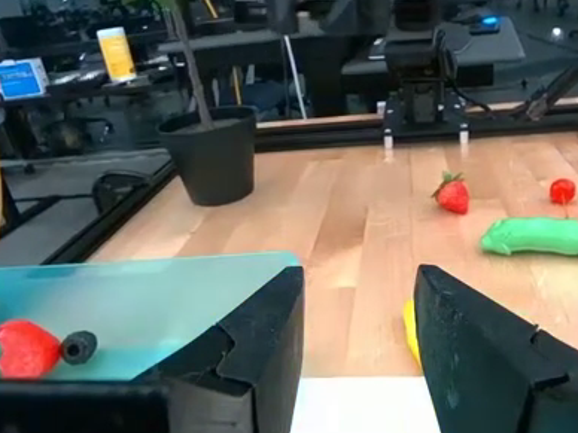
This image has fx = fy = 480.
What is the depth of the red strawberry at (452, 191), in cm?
53.1
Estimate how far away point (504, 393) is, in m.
0.063
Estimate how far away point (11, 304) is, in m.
0.363
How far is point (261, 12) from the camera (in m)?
0.437
